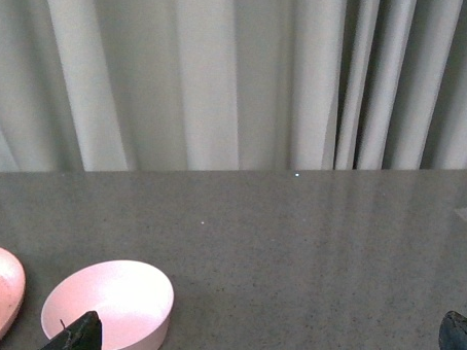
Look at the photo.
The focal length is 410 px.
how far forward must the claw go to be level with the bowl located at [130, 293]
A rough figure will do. 273 millimetres
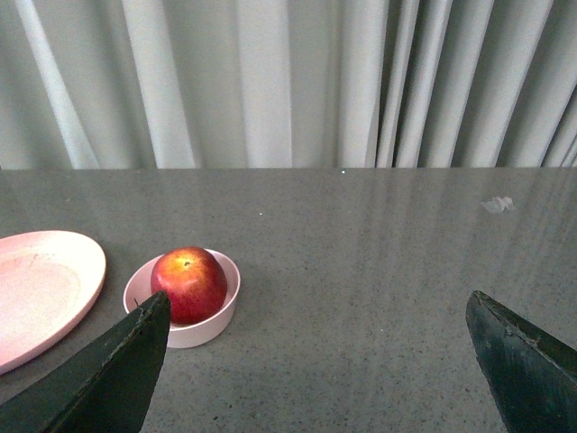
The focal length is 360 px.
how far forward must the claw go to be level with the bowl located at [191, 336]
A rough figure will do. 172 millimetres
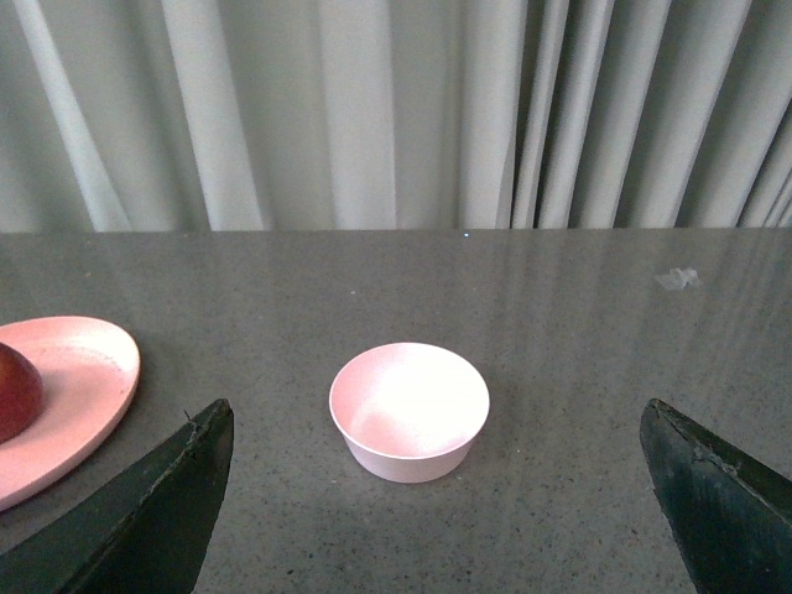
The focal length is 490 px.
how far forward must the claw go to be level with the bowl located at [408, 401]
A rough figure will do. 256 millimetres
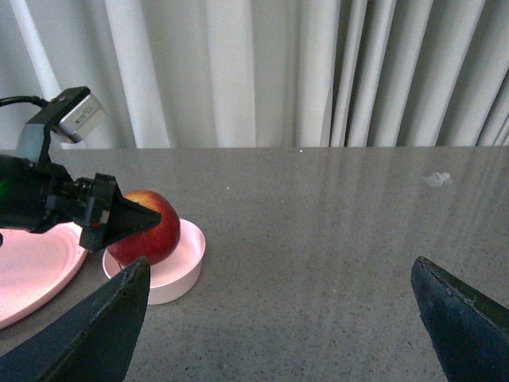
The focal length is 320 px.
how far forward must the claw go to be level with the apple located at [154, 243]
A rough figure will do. 190 millimetres
